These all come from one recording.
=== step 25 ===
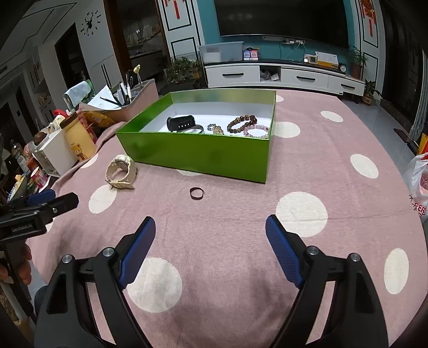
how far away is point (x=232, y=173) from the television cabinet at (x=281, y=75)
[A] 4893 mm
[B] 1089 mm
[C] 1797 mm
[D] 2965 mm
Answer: C
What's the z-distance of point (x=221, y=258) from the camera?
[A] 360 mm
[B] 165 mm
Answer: B
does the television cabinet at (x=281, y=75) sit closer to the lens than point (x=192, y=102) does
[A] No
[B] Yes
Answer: A
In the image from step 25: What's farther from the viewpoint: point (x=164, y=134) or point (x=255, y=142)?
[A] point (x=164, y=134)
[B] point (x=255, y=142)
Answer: A
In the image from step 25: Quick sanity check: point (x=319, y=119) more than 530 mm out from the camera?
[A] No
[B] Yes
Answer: A
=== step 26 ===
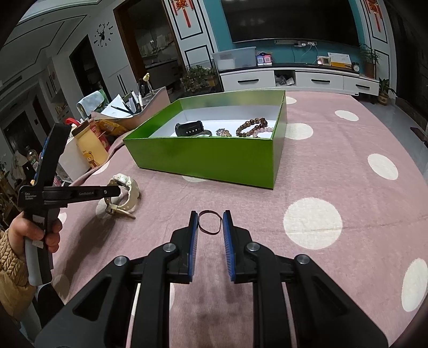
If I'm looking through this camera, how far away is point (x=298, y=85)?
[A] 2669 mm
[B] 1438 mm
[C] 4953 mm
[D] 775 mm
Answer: B
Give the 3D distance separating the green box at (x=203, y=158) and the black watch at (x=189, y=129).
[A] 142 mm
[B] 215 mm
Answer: A
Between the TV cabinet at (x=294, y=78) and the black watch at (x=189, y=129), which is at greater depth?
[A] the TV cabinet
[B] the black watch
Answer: A
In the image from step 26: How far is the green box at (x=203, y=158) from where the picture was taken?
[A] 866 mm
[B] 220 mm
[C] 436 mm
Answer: B
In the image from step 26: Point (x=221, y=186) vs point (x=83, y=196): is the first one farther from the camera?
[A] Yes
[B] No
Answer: A
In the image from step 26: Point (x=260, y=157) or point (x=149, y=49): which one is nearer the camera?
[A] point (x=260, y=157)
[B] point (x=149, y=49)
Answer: A
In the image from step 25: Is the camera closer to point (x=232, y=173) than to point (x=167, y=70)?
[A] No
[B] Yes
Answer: B
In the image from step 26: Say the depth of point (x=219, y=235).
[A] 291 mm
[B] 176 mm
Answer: B
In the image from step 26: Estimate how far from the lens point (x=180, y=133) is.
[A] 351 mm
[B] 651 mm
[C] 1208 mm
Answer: A
